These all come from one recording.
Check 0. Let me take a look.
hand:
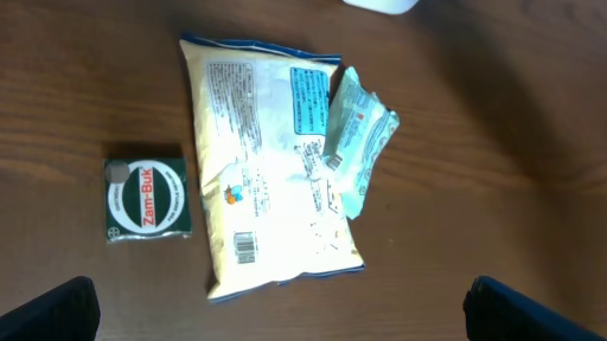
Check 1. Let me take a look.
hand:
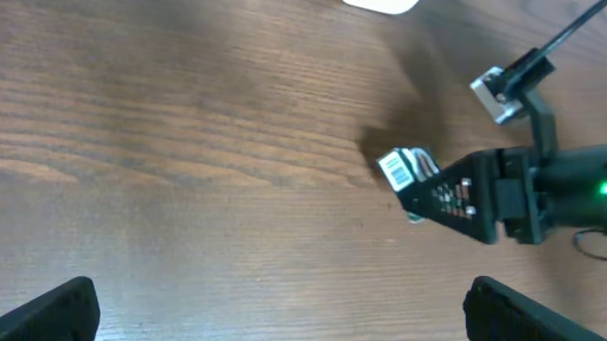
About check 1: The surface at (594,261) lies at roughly 51.8 centimeters from the camera.
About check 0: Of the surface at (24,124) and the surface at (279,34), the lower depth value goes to the surface at (24,124).
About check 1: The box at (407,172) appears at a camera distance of 34.3 centimeters.
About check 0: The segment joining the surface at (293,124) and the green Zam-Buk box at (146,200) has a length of 12.5 centimeters.
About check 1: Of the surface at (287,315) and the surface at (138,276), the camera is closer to the surface at (138,276).
